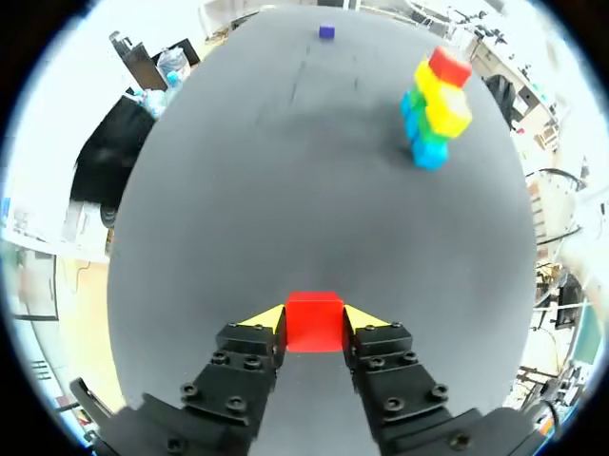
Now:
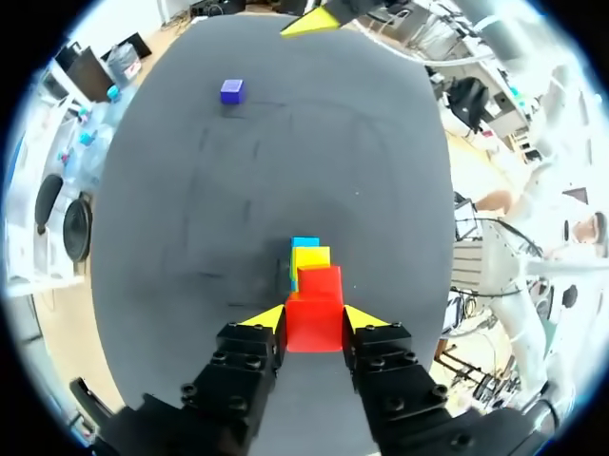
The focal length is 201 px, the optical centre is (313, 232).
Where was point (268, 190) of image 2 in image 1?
[371, 78]
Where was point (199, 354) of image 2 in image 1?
[279, 220]
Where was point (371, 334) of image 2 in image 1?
on the gripper
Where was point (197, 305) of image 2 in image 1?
[297, 147]
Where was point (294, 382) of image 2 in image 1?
[423, 278]
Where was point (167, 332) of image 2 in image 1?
[235, 188]
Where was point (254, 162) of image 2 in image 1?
[355, 64]
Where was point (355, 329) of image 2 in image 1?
on the gripper
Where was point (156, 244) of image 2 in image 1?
[254, 100]
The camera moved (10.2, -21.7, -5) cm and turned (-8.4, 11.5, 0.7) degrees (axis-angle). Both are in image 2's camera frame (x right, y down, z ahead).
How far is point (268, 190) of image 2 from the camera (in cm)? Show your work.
Same point in image 1: (371, 78)
Lens distortion: too large to triangulate
Depth by eye ≈ 25.9 cm
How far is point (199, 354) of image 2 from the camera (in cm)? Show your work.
Same point in image 1: (279, 220)
Lens distortion: too large to triangulate
Depth by eye ≈ 21.9 cm
